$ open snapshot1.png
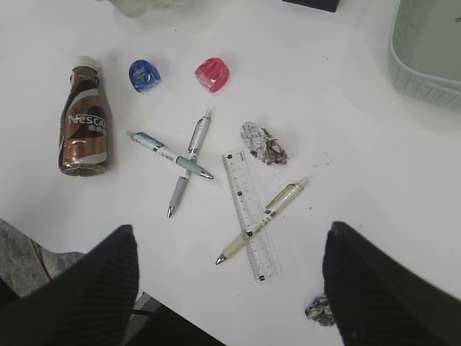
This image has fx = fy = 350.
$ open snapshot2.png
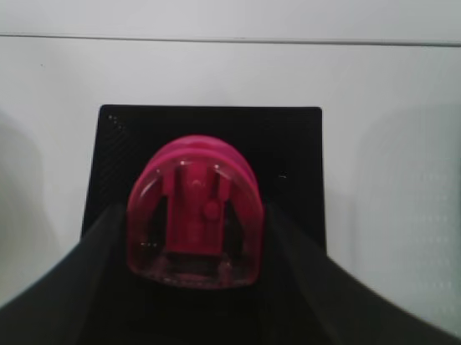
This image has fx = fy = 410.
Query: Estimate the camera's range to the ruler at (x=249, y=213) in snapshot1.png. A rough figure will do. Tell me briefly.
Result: Maybe 43 centimeters.
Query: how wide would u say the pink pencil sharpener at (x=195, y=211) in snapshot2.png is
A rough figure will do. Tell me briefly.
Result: 4 centimeters, roughly.
